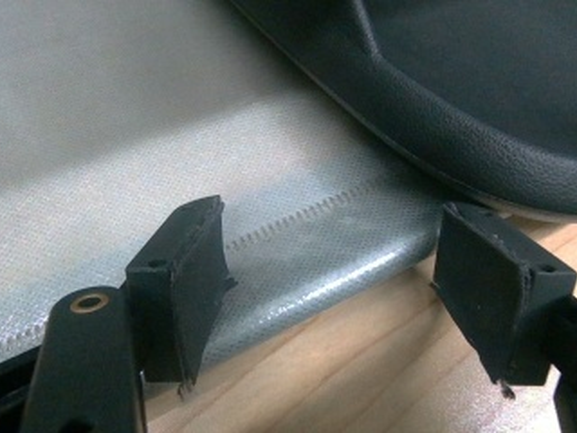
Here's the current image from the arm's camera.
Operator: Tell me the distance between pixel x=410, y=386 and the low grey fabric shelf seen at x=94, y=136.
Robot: 12.3 cm.
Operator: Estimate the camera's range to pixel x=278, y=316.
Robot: 9.8 cm.
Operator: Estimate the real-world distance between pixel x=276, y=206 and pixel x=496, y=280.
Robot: 6.3 cm.
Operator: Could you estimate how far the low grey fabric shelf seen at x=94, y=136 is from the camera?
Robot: 13.2 cm.
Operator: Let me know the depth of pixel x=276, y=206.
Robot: 11.5 cm.
